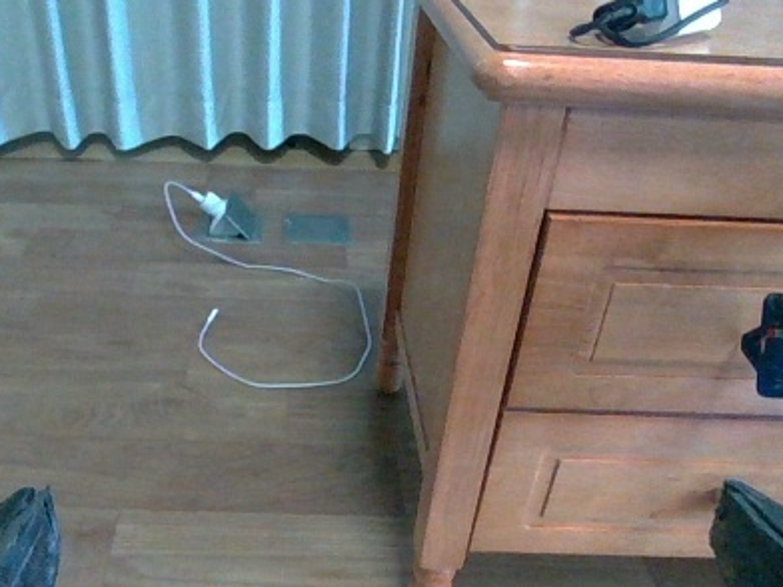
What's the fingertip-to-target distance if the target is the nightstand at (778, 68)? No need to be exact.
44 cm
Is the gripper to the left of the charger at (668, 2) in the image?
yes
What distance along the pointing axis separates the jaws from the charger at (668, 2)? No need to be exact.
39 cm
